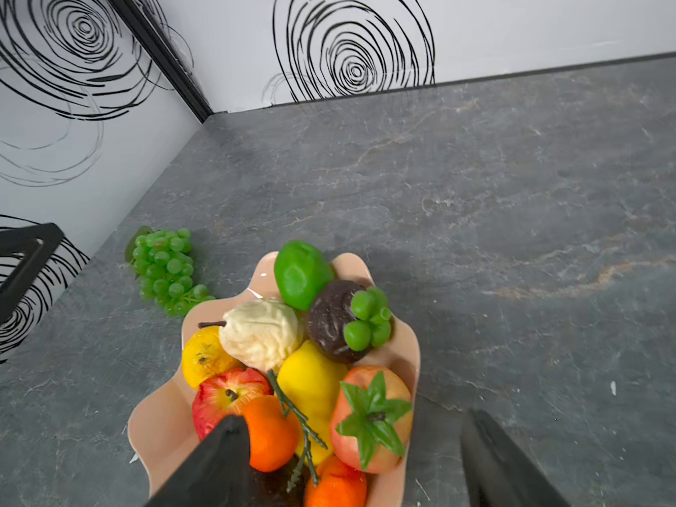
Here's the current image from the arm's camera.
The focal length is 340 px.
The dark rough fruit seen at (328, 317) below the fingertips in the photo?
No.

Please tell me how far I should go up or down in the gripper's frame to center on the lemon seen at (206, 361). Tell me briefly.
Go 130 mm down.

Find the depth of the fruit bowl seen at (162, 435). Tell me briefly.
The depth is 292 mm.

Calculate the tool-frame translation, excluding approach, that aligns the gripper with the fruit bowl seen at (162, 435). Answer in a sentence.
It's 161 mm left and 189 mm down in the gripper's frame.

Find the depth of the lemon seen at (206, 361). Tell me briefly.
The depth is 285 mm.

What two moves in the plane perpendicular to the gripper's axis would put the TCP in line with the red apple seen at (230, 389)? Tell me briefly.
Move 92 mm left and 131 mm down.

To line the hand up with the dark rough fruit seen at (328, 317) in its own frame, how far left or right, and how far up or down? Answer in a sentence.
It's 16 mm left and 80 mm down in the gripper's frame.

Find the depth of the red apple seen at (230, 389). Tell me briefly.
The depth is 263 mm.

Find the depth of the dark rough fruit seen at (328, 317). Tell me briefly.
The depth is 255 mm.

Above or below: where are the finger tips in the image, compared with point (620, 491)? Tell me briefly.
The finger tips appear above point (620, 491) in the image.

